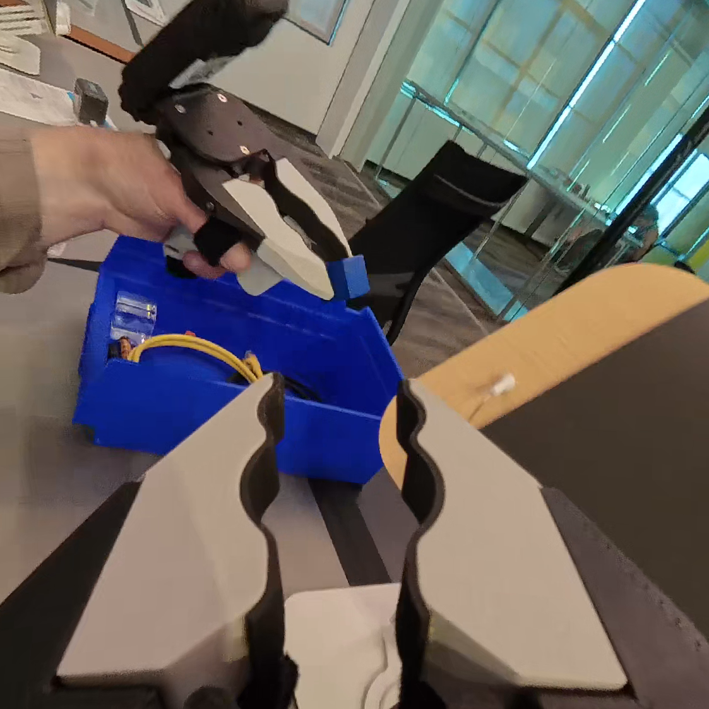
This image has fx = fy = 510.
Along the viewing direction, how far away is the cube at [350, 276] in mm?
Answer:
347 mm
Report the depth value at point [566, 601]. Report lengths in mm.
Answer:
68 mm
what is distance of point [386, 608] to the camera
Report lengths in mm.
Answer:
403 mm
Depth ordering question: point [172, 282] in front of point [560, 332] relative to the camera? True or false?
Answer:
false
